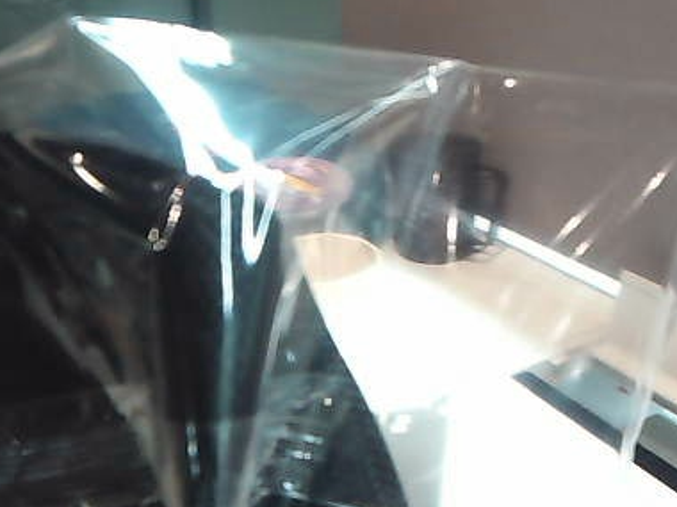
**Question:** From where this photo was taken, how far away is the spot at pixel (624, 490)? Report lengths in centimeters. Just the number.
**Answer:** 46.7

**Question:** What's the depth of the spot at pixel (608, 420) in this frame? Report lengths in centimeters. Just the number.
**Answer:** 52.1

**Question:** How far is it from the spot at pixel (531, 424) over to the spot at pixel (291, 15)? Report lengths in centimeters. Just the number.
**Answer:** 272.4

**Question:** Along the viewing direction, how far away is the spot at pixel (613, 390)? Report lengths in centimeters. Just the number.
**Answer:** 55.0

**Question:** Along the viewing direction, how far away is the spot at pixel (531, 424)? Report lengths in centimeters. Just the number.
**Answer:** 51.8

